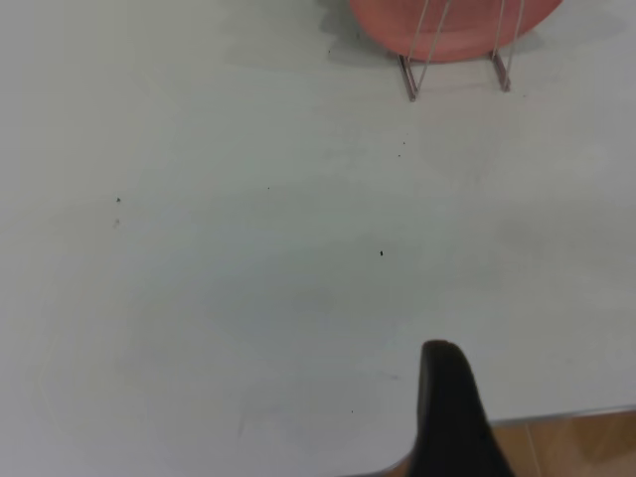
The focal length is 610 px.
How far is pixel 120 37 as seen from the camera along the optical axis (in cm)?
57.4

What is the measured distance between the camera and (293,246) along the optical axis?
474 millimetres

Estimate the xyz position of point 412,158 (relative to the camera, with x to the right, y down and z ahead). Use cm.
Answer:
(7.4, -7.3, 51.0)

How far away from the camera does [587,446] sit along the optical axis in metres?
1.126

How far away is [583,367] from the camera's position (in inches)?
16.89

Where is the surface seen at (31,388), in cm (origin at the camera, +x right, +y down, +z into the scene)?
(-20.4, 9.9, 42.8)

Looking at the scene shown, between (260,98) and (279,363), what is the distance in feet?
0.791

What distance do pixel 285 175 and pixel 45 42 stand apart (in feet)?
0.892

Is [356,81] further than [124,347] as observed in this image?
Yes

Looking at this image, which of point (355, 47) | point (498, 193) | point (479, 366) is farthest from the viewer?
point (355, 47)

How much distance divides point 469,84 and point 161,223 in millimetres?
294

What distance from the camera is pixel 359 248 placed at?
47.2 centimetres

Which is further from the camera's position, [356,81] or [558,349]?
[356,81]

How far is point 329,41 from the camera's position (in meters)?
0.570

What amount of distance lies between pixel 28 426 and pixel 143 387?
0.259 feet

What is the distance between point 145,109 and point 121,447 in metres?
0.285

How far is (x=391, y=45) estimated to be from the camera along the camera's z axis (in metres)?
0.532

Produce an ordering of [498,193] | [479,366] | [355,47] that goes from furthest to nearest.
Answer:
[355,47] → [498,193] → [479,366]

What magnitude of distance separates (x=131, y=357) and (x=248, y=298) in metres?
0.092

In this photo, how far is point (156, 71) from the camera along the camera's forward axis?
556 mm

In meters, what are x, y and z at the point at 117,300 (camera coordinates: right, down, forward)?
(-0.154, 0.041, 0.456)

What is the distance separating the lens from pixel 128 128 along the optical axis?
0.527 m

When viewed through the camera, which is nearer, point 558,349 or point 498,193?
point 558,349
